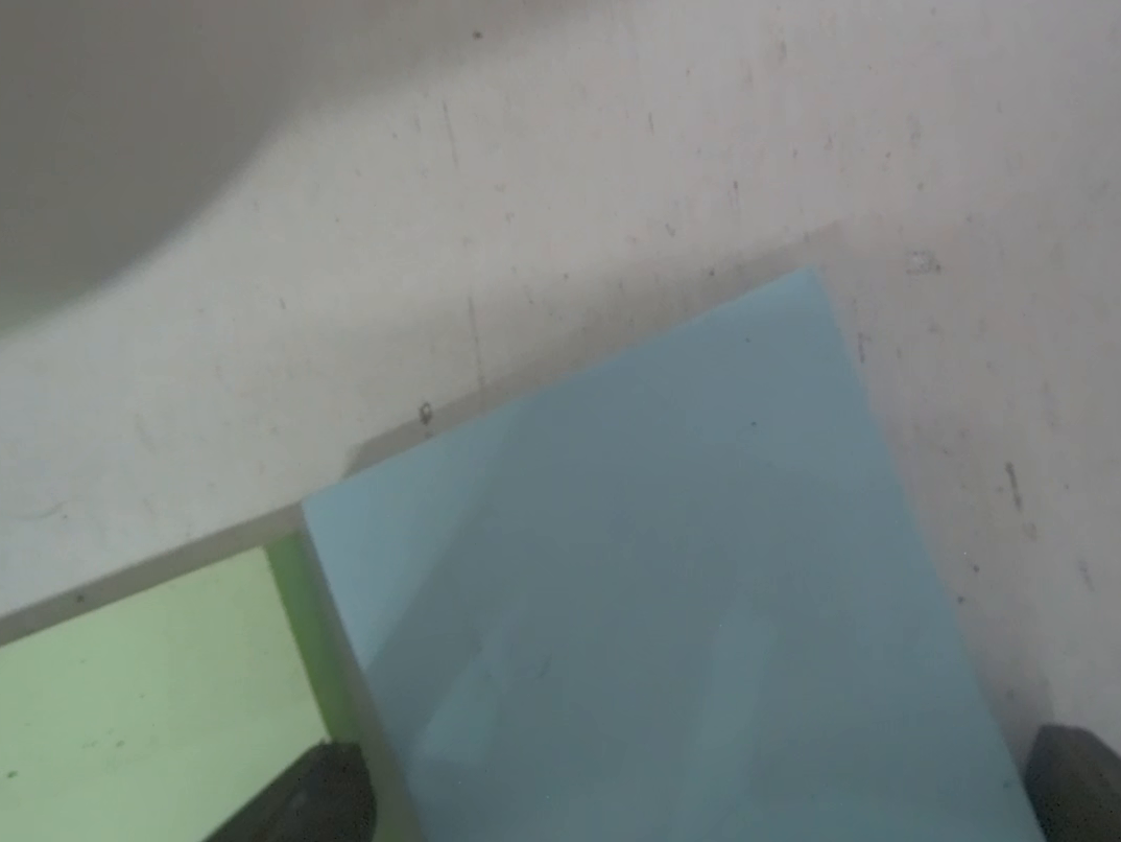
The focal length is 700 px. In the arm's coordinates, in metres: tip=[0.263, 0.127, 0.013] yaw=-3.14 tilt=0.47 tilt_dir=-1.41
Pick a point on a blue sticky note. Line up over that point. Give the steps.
Blue sticky note: pixel (664, 600)
Going straight down, the gripper lands at: (676, 761)
Gap right in the picture ≈ -0.001 m
Gap up in the picture ≈ 0.021 m
Picture right, in the arm's axes = (cos(yaw), sin(yaw)) = (cos(-3.14), sin(-3.14)) = (-1.000, -0.002)
Picture up, in the arm's axes = (-sin(yaw), cos(yaw)) = (0.002, -1.000)
Move = gap right * picture right + gap up * picture up = -0.001 * (-1.000, -0.002) + 0.021 * (0.002, -1.000) = (0.001, -0.021) m
Goal = tip + move = (0.263, 0.127) + (0.001, -0.021) = (0.264, 0.106) m
Length of the move = sqrt(0.001^2 + (-0.021)^2) = 0.021 m
Lined up before moving (within 0.02 m)? 0.021 >= 0.02, so no
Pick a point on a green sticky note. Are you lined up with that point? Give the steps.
Green sticky note: pixel (57, 794)
Going straight down, the gripper lands at: (676, 761)
Gap right in the picture ≈ -0.091 m
Gap up in the picture ≈ -0.010 m
Picture right, in the arm's axes = (cos(yaw), sin(yaw)) = (cos(-3.14), sin(-3.14)) = (-1.000, -0.002)
Picture up, in the arm's axes = (-sin(yaw), cos(yaw)) = (0.002, -1.000)
Move = gap right * picture right + gap up * picture up = -0.091 * (-1.000, -0.002) + (-0.010) * (0.002, -1.000) = (0.091, 0.010) m
Goal = tip + move = (0.263, 0.127) + (0.091, 0.010) = (0.354, 0.137) m
Length of the move = sqrt(0.091^2 + 0.010^2) = 0.092 m
Lined up (within 0.02 m)? 0.092 >= 0.02, so no
